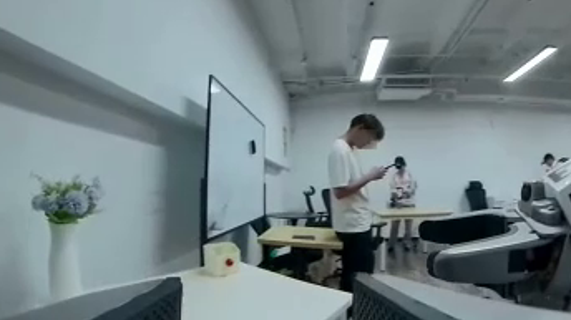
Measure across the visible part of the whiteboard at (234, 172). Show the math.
Physical size ~ 93.0 cm
Opposite edges: (234, 96), (234, 227)
Apparent size = 227 - 96 = 131 px
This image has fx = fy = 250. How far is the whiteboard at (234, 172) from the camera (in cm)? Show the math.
Depth = focal length * physical size / apparent size = 250 * 93.0 / 131 = 177.5 cm
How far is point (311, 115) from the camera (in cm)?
557.9
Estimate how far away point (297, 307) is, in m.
0.659
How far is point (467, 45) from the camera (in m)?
3.735
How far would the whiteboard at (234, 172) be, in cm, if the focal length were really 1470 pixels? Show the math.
Depth = focal length * physical size / apparent size = 1470 * 93.0 / 131 = 1043.6 cm
